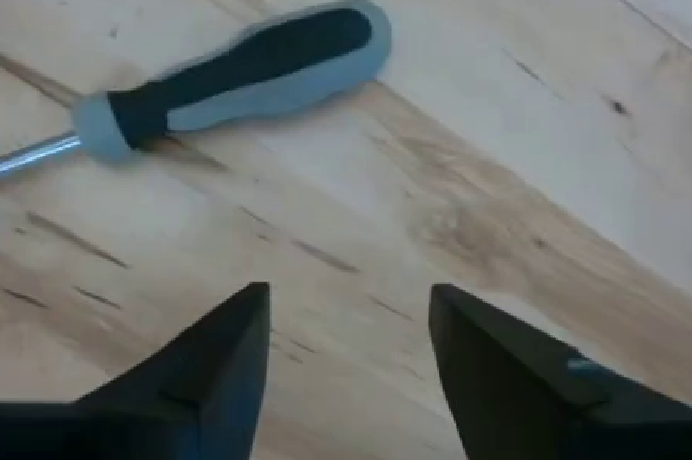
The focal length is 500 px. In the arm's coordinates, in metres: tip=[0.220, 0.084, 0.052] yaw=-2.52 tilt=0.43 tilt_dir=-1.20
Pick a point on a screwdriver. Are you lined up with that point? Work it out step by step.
Screwdriver: pixel (308, 54)
Going straight down, the gripper lands at: (315, 277)
Gap right in the picture ≈ -0.005 m
Gap up in the picture ≈ 0.068 m
Picture right, in the arm's axes = (cos(yaw), sin(yaw)) = (cos(-2.52), sin(-2.52)) = (-0.813, -0.582)
Picture up, in the arm's axes = (-sin(yaw), cos(yaw)) = (0.582, -0.813)
Move = gap right · picture right + gap up · picture up = -0.005 · (-0.813, -0.582) + 0.068 · (0.582, -0.813) = (0.044, -0.052) m
New position = tip + move = (0.220, 0.084) + (0.044, -0.052) = (0.264, 0.032) m
Distance to move = √(0.044² + (-0.052)²) = 0.068 m
Lined up (within 0.02 m)? 0.068 ≥ 0.02, so no
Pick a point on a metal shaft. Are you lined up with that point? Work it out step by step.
Metal shaft: pixel (33, 155)
Going straight down, the gripper lands at: (315, 277)
Gap right in the picture ≈ -0.089 m
Gap up in the picture ≈ 0.039 m
Picture right, in the arm's axes = (cos(yaw), sin(yaw)) = (cos(-2.52), sin(-2.52)) = (-0.813, -0.582)
Picture up, in the arm's axes = (-sin(yaw), cos(yaw)) = (0.582, -0.813)
Move = gap right · picture right + gap up · picture up = -0.089 · (-0.813, -0.582) + 0.039 · (0.582, -0.813) = (0.095, 0.020) m
New position = tip + move = (0.220, 0.084) + (0.095, 0.020) = (0.315, 0.104) m
Distance to move = √(0.095² + 0.020²) = 0.097 m
Lined up (within 0.02 m)? 0.097 ≥ 0.02, so no
